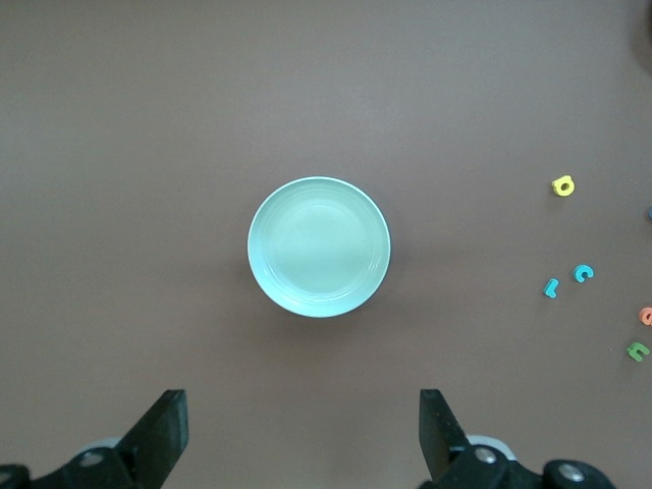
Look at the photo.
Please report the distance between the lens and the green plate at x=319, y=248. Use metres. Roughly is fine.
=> The image puts the green plate at x=319, y=248 at a depth of 0.57 m.
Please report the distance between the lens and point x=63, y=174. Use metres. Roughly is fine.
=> The image puts point x=63, y=174 at a depth of 0.56 m.
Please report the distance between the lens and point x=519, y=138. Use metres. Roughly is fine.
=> The image puts point x=519, y=138 at a depth of 0.54 m.
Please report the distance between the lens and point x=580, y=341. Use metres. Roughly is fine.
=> The image puts point x=580, y=341 at a depth of 0.59 m.
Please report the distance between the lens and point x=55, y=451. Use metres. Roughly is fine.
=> The image puts point x=55, y=451 at a depth of 0.64 m.
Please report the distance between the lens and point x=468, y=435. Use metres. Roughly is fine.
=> The image puts point x=468, y=435 at a depth of 0.62 m.
